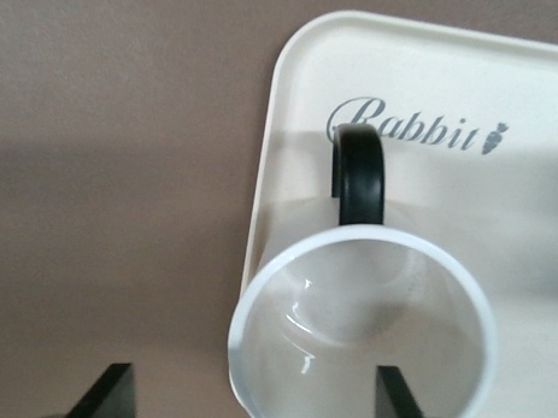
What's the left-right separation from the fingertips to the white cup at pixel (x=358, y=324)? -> 50 millimeters to the right
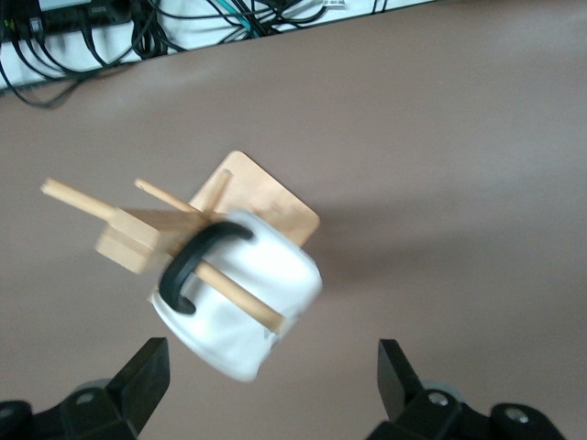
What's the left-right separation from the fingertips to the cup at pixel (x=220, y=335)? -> 36 millimeters to the left
